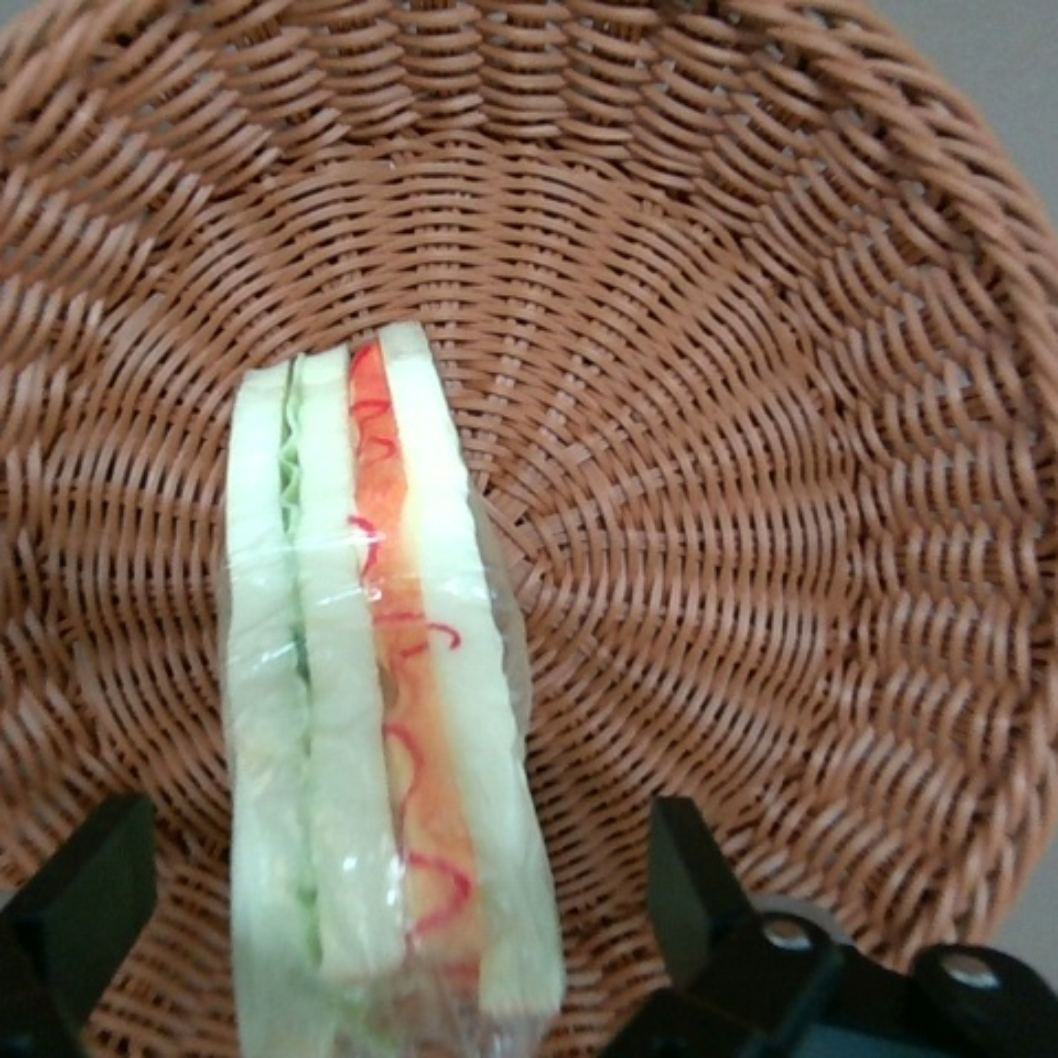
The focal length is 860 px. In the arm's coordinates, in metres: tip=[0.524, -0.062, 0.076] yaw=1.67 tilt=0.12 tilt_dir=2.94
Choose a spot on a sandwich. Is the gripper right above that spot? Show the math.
Sandwich: pixel (375, 706)
Spot straight below the gripper: (407, 814)
Gap right in the image ≈ -0.004 m
Gap up in the image ≈ 0.027 m
Image right, in the arm's axes = (cos(yaw), sin(yaw)) = (cos(1.67), sin(1.67)) = (-0.099, 0.995)
Image up, in the arm's axes = (-sin(yaw), cos(yaw)) = (-0.995, -0.099)
Move = gap right × image right + gap up × image up = -0.004 × (-0.099, 0.995) + 0.027 × (-0.995, -0.099) = (-0.026, -0.007) m
Goal = tip + move = (0.524, -0.062) + (-0.026, -0.007) = (0.498, -0.069) m
Distance to move = √((-0.026)² + (-0.007)²) = 0.027 m
Lined up (within 0.02 m)? 0.027 ≥ 0.02, so no
